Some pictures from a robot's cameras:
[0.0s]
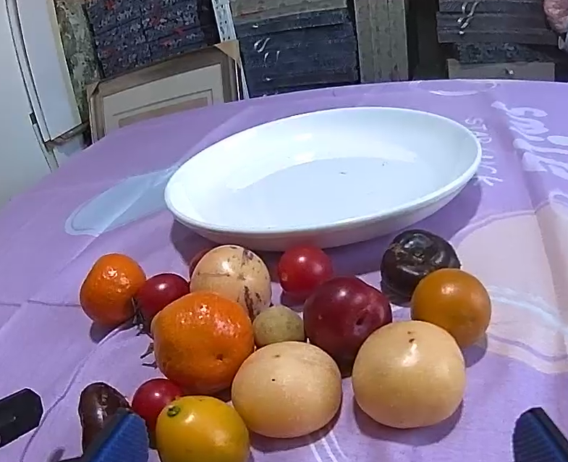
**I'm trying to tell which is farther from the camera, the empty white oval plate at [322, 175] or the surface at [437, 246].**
As for the empty white oval plate at [322, 175] and the surface at [437, 246], the farther away is the empty white oval plate at [322, 175].

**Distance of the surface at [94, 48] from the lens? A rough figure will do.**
In camera coordinates, the surface at [94, 48] has a depth of 167 centimetres.

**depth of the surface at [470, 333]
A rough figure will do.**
The z-distance from the camera to the surface at [470, 333] is 18 centimetres.

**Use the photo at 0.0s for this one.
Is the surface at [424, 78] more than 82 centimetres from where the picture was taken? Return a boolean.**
true

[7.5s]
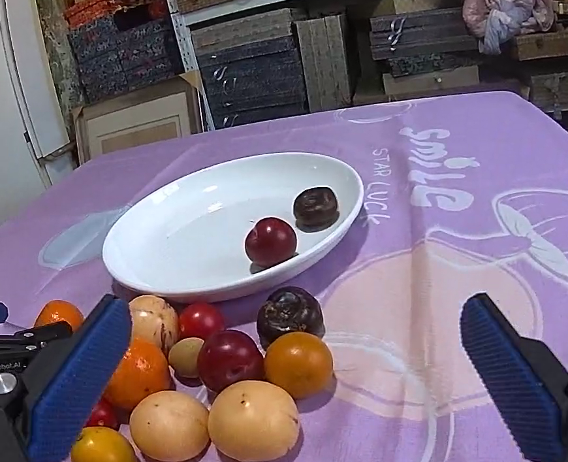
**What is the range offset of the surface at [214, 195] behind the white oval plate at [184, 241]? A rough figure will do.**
The depth gap between the white oval plate at [184, 241] and the farther surface at [214, 195] is 7 centimetres.

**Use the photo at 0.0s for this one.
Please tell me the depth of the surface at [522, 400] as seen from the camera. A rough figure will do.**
The camera sees the surface at [522, 400] at a depth of 16 centimetres.

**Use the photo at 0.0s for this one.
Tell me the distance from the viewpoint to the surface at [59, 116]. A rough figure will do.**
Looking through the camera, the surface at [59, 116] is about 156 centimetres away.

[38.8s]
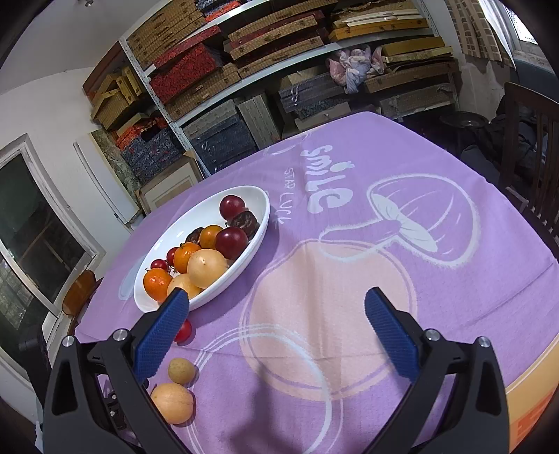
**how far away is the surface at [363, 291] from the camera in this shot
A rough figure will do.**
The surface at [363, 291] appears at a camera distance of 16 centimetres.

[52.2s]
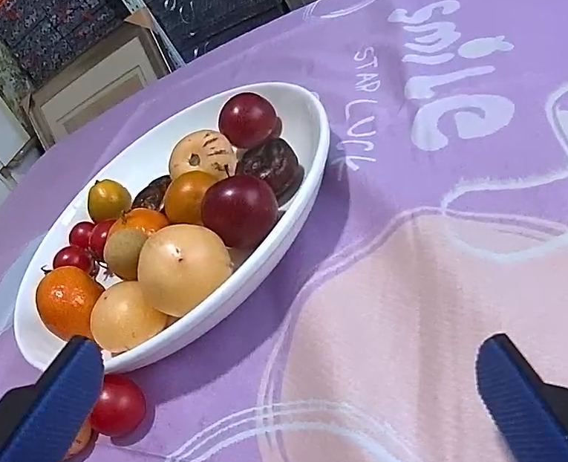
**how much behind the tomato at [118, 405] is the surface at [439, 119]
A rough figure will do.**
Along the optical axis, the surface at [439, 119] is offset behind the tomato at [118, 405] by 7 centimetres.

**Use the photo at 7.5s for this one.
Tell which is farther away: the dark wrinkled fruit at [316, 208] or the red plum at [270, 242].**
Of the dark wrinkled fruit at [316, 208] and the red plum at [270, 242], the more distant from the viewpoint is the dark wrinkled fruit.

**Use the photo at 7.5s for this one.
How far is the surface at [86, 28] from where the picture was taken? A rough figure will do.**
From the lens, the surface at [86, 28] is about 151 centimetres away.

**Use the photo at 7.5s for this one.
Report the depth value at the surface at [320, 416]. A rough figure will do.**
The photo places the surface at [320, 416] at a depth of 21 centimetres.

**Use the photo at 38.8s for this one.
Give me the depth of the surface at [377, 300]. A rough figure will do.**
The surface at [377, 300] appears at a camera distance of 9 centimetres.

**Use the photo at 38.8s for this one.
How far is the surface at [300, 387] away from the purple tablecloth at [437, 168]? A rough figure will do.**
The surface at [300, 387] and the purple tablecloth at [437, 168] sit about 30 centimetres from each other.

